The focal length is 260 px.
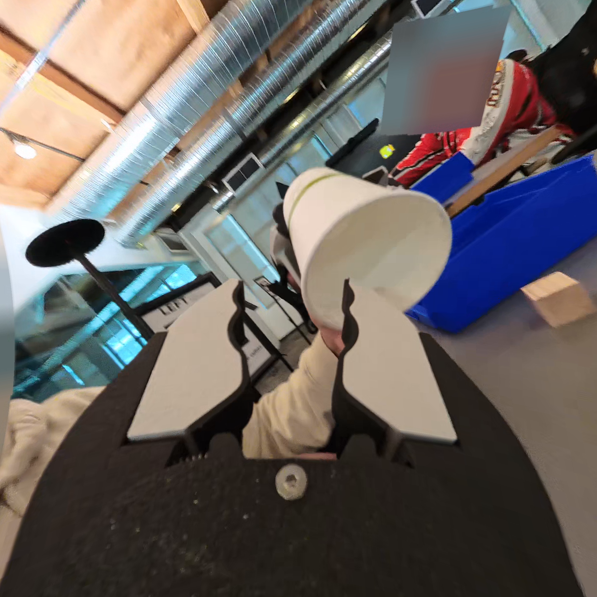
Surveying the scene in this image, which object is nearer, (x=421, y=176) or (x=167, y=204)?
(x=421, y=176)

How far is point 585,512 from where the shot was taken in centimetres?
16.2

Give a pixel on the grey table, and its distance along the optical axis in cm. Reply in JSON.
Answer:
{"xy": [506, 376], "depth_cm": 28.1}

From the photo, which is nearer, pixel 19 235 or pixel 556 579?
pixel 556 579

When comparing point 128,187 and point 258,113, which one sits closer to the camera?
point 128,187

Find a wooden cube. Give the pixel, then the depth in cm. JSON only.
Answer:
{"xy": [557, 298], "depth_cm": 28.1}

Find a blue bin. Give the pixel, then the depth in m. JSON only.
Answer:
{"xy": [523, 251], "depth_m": 0.377}

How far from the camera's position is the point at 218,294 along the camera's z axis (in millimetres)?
110

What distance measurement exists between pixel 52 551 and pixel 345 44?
18.273 feet

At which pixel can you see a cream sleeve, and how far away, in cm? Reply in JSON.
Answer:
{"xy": [297, 403], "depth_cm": 39.8}

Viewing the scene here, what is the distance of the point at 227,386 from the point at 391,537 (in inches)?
1.86

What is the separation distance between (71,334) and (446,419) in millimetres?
4641

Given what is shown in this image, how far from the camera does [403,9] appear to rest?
397.9 cm

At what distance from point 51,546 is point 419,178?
1.614 metres

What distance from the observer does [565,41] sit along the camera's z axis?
1.098 metres

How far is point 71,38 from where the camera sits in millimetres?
2045

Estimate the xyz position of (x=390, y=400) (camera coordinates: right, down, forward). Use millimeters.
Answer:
(24, 27, 69)

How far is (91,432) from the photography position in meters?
0.060

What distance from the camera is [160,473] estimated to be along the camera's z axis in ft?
0.164

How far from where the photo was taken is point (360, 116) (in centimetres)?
456.0

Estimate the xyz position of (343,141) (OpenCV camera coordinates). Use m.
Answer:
(0.794, -2.730, 4.613)
